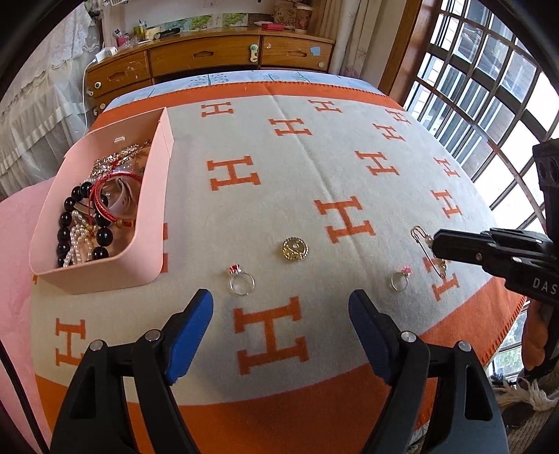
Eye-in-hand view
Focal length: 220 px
> What's the depth of the pink box in this frame?
[a] 5.7 centimeters
[b] 12.3 centimeters
[b] 12.3 centimeters
> What is the longest measurement of the red stone seen at (241, 281)?
2.3 centimeters
> Check which of the blanket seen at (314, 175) and the red stone seen at (241, 281) is farther from the camera.
[a] the blanket
[b] the red stone
[a] the blanket
> need width of the gold round brooch
[a] 3.3 centimeters
[b] 2.0 centimeters
[b] 2.0 centimeters
> Ranking the wooden dresser and the pink stone seen at (400, 279) by distance from the camera, which comes out farther?
[a] the pink stone
[b] the wooden dresser
[b] the wooden dresser
